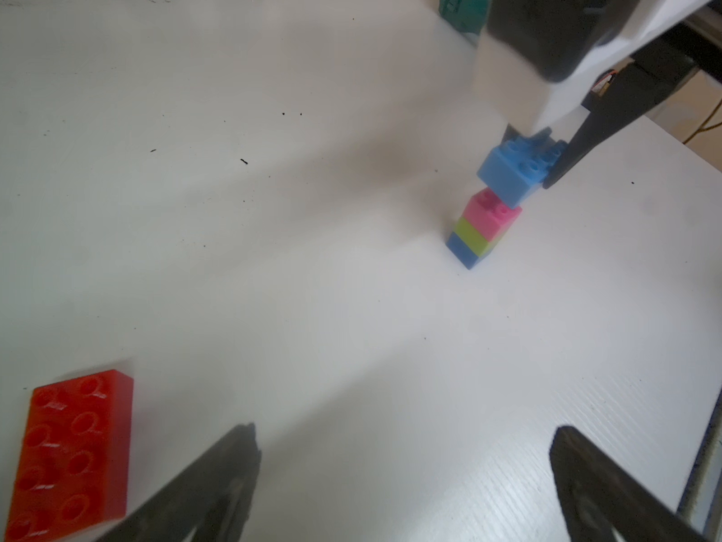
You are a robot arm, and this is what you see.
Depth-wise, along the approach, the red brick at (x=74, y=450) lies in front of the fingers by 0.027 metres.
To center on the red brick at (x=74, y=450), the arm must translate left.
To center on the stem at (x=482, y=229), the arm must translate right.
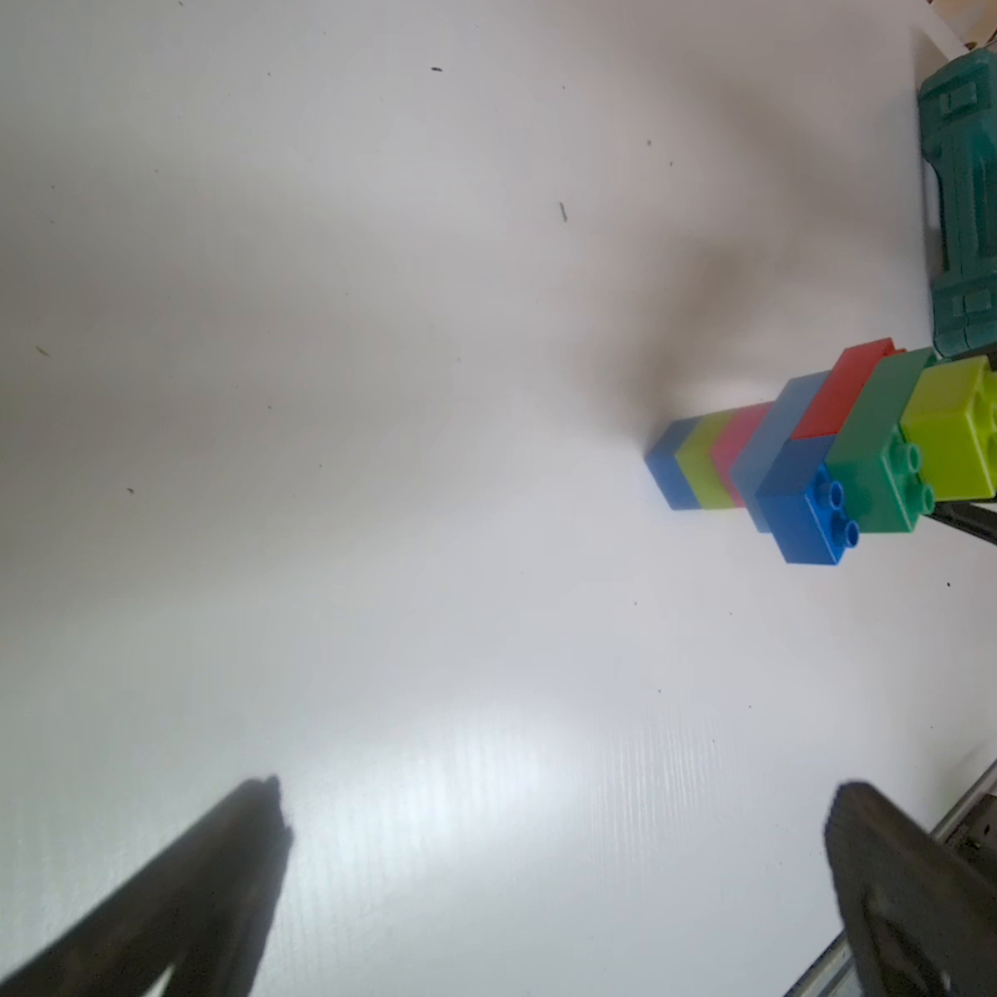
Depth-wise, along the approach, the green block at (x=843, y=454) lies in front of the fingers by 0.120 metres.
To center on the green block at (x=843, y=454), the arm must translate right.
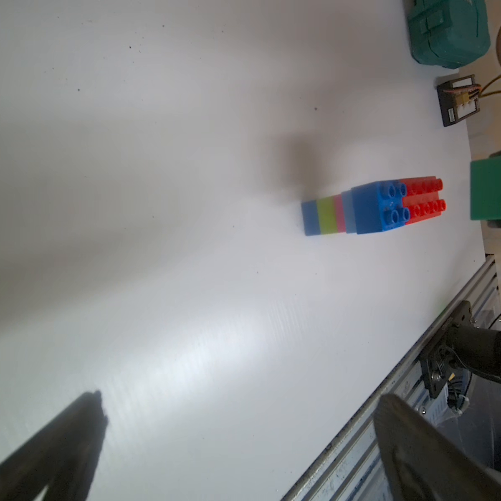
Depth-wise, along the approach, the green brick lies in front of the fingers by 0.094 metres.
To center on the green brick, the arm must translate right.
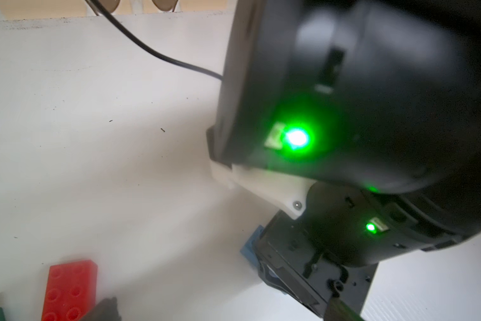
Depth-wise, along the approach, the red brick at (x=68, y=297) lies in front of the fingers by 0.054 metres.
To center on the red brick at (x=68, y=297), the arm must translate left.
